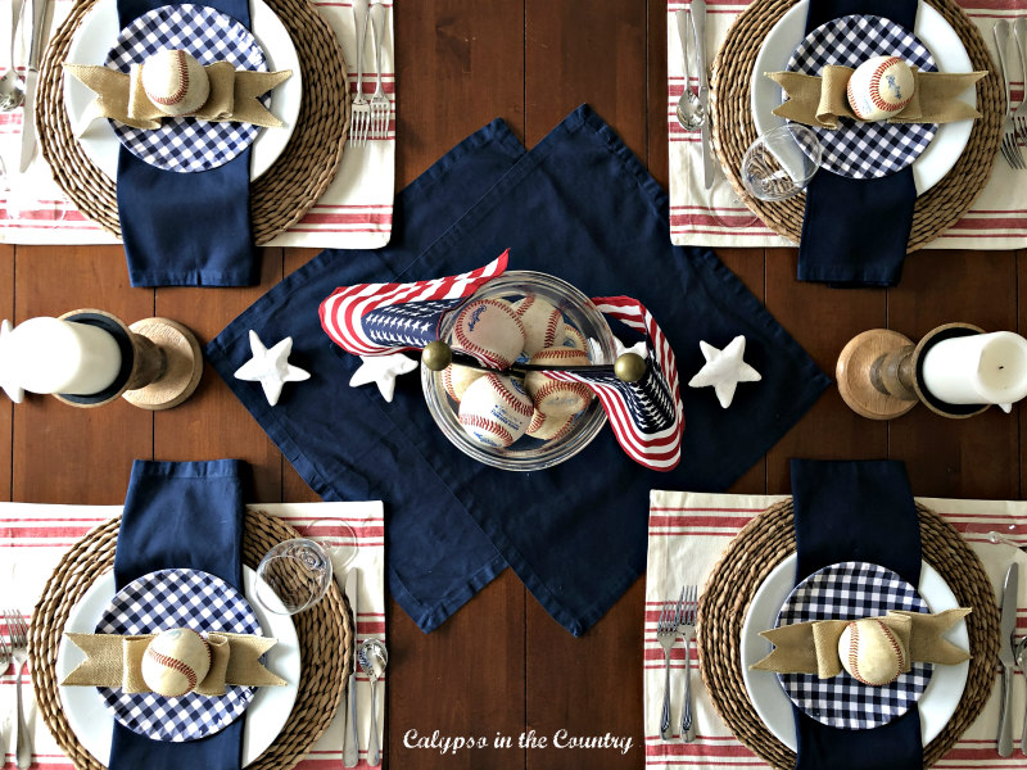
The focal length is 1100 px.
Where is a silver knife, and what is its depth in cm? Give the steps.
Pixel: (1007, 661)
Endpoints: (1004, 756), (1009, 566)
Size in pixels = √((1009 - 1004)² + (756 - 566)²) = 190 px
Actual size ≈ 22.4 cm
Distance from the camera = focal length · actual size / size in pixels = 1100 · 22.4 / 190 = 129.7 cm
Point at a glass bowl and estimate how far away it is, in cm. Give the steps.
Pixel: (526, 445)
Endpoints: (491, 463), (565, 281)
Size in pixels = √((565 - 491)² + (463 - 281)²) = 196 px
Actual size ≈ 20.6 cm
Distance from the camera = focal length · actual size / size in pixels = 1100 · 20.6 / 196 = 115.6 cm
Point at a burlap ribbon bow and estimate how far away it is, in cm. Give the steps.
Pixel: (148, 116)
Endpoints: (66, 69), (289, 77)
Size in pixels = √((289 - 66)² + (77 - 69)²) = 223 px
Actual size ≈ 25.4 cm
Distance from the camera = focal length · actual size / size in pixels = 1100 · 25.4 / 223 = 125.3 cm
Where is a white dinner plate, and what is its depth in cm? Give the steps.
Pixel: (778, 698)
Endpoints: (742, 650), (968, 665)
Size in pixels = √((968 - 742)² + (665 - 650)²) = 226 px
Actual size ≈ 25.9 cm
Distance from the camera = focal length · actual size / size in pixels = 1100 · 25.9 / 226 = 126.1 cm
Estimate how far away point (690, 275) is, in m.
1.33
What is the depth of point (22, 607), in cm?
129.4
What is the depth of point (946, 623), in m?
1.25
